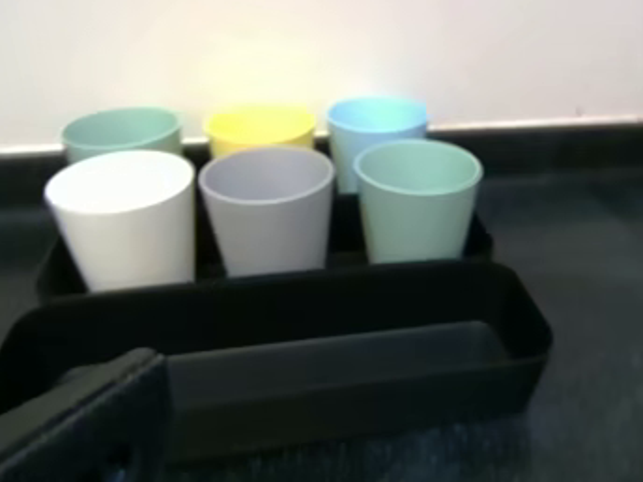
distance camera the surface at (191, 58)
[1] 45.0 centimetres [2] 21.9 centimetres
1

Given the surface at (66, 253) and the surface at (339, 60), return the one farther from the camera.
[1] the surface at (66, 253) [2] the surface at (339, 60)
2

How far does the surface at (191, 58) sit from the surface at (339, 60)?
[1] 5.0 centimetres [2] 10.7 centimetres [3] 1.1 centimetres [4] 2.4 centimetres
2

